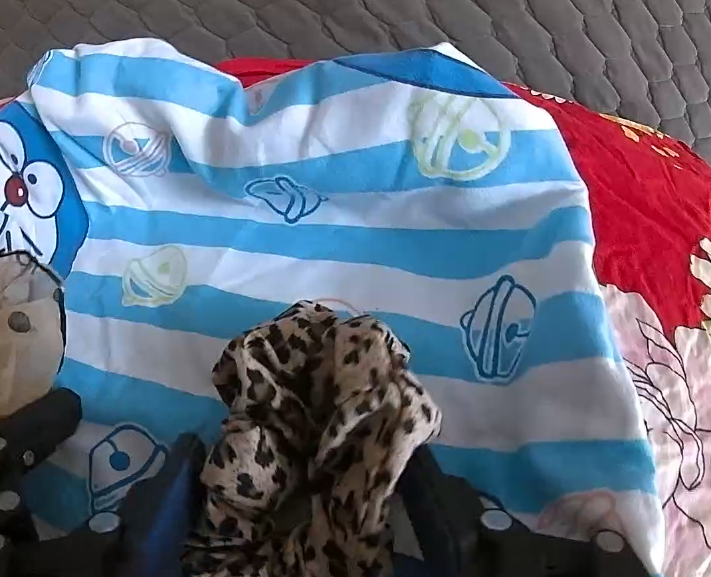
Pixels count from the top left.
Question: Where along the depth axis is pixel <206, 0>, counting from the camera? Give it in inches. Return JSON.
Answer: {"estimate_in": 12.8}

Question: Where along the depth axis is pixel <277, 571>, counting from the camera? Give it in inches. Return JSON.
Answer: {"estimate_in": 3.2}

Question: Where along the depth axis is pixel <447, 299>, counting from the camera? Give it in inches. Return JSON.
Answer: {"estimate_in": 6.3}

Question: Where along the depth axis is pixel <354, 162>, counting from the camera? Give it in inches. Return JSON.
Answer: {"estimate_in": 6.0}

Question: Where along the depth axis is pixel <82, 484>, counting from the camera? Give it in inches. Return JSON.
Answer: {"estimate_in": 4.2}

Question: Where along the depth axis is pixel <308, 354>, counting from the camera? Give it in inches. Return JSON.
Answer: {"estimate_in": 4.3}

